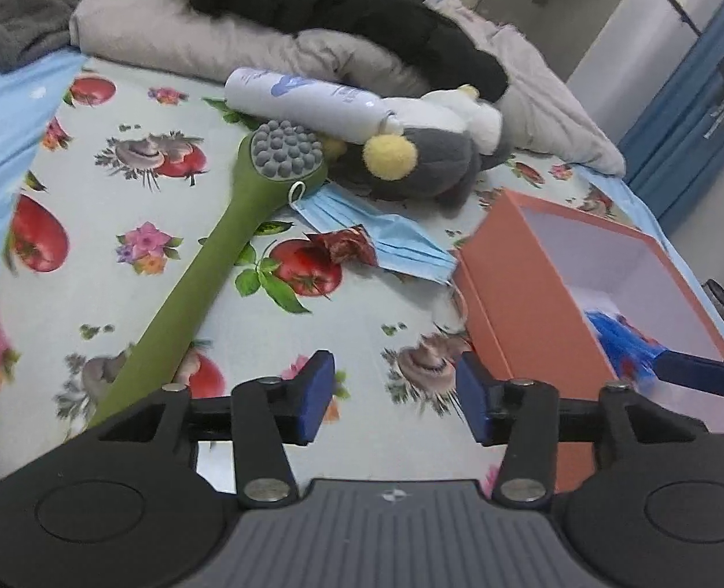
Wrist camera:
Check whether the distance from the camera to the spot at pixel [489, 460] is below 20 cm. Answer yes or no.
no
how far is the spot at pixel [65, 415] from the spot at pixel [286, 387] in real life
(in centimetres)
around 21.6 cm
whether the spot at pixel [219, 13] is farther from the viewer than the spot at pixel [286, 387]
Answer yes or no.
yes
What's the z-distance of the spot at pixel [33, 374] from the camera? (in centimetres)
around 21.8 cm
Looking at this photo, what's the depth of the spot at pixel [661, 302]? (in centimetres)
around 49.5 cm
